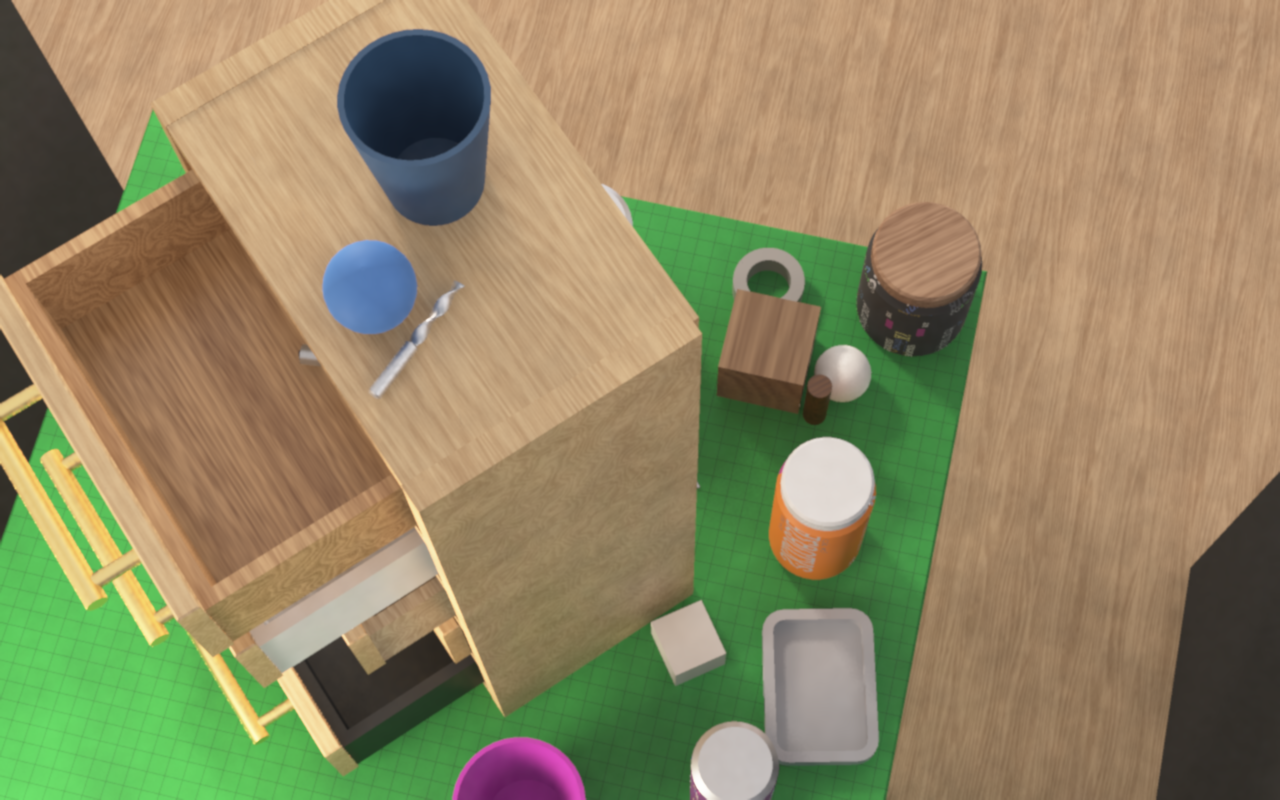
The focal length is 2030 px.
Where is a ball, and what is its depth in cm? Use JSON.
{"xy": [845, 372], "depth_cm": 140.7}
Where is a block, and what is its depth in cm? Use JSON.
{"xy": [688, 643], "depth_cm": 134.9}
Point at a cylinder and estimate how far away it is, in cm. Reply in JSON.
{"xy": [817, 399], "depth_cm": 138.4}
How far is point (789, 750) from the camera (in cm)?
135.5
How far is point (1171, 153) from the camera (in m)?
2.19
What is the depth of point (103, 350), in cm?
103.6
